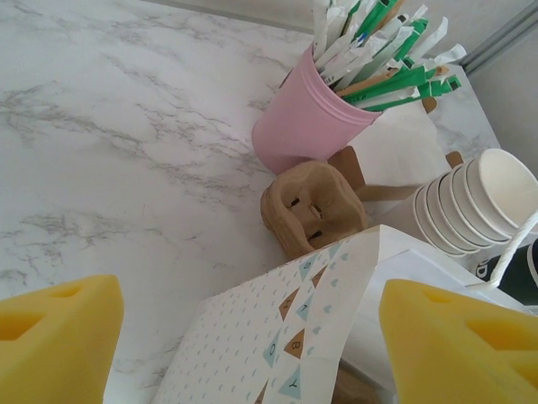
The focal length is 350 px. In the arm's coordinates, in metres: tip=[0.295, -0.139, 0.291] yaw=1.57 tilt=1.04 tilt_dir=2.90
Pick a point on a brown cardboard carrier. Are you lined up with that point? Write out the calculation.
Brown cardboard carrier: pixel (314, 207)
Spot straight below the gripper: (137, 347)
Error right in the picture ≈ 0.179 m
Error up in the picture ≈ 0.159 m
Picture right, in the arm's axes = (cos(yaw), sin(yaw)) = (cos(1.57), sin(1.57)) = (0.001, 1.000)
Picture up, in the arm's axes = (-sin(yaw), cos(yaw)) = (-1.000, 0.001)
Move = error right × picture right + error up × picture up = 0.179 × (0.001, 1.000) + 0.159 × (-1.000, 0.001) = (-0.159, 0.179) m
Target = tip + move = (0.295, -0.139) + (-0.159, 0.179) = (0.136, 0.040) m
Length of the move = √((-0.159)² + 0.179²) = 0.239 m
Lined up (within 0.02 m)? 0.239 ≥ 0.02, so no
